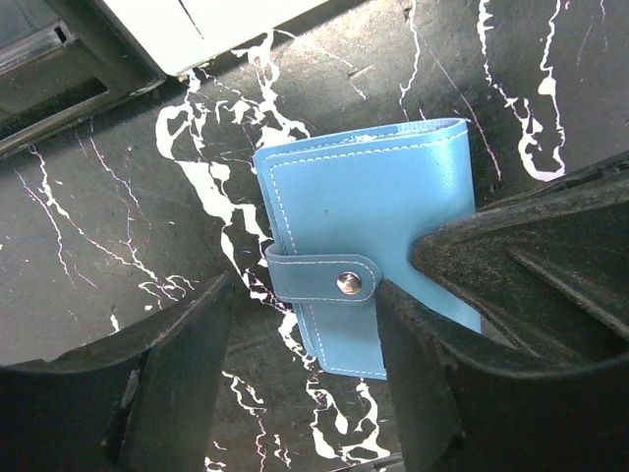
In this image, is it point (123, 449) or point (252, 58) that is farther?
point (252, 58)

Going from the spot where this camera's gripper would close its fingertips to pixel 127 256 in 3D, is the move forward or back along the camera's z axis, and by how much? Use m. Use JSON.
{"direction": "forward", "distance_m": 0.019}

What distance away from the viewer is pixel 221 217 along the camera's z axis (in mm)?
164

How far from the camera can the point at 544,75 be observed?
0.492 ft

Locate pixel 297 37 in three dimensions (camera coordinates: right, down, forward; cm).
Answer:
(-0.4, -7.4, 14.0)

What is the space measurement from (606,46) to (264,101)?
0.134m

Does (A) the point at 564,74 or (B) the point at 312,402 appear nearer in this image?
(A) the point at 564,74

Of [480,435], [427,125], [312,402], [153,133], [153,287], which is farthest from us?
[312,402]

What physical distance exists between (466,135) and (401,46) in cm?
4.7

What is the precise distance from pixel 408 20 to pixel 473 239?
0.281 ft

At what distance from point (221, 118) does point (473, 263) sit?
105 millimetres

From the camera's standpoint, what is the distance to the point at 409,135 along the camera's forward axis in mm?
120

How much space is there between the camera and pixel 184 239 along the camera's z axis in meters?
0.167

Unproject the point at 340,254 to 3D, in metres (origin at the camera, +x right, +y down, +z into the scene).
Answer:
(0.012, 0.006, 0.142)

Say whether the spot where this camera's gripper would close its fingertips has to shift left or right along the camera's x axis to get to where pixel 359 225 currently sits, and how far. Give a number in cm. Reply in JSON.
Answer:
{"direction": "right", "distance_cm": 2.0}

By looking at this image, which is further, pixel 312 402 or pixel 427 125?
pixel 312 402

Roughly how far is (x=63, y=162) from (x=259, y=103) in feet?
0.268

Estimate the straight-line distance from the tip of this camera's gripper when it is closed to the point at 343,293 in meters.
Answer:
0.016

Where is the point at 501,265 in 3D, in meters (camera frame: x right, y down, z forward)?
(0.056, 0.008, 0.109)

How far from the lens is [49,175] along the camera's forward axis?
0.153 m

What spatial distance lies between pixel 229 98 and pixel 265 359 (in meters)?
0.123

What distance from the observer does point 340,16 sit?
0.138m

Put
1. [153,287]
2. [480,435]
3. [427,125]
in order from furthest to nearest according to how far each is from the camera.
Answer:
[153,287] > [427,125] > [480,435]

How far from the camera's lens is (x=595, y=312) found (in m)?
0.089

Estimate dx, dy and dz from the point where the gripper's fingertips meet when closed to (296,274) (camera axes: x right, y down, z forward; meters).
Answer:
(-0.002, -0.005, 0.001)

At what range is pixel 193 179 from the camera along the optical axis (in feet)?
0.516

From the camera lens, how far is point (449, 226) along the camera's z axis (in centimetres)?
12.1
